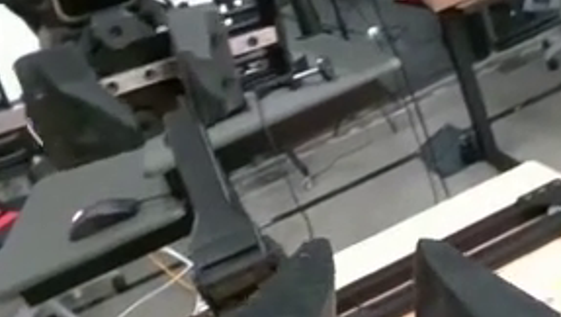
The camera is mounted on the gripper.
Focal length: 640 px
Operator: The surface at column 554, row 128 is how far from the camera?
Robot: 2.80 meters
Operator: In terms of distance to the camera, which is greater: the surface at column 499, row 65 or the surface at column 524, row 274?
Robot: The surface at column 499, row 65
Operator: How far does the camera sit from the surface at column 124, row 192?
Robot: 1.19 meters
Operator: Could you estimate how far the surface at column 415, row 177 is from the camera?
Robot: 2.85 meters
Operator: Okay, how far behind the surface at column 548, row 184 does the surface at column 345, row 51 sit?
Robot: 0.47 meters
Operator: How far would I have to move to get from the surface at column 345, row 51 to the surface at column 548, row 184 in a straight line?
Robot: 0.56 meters
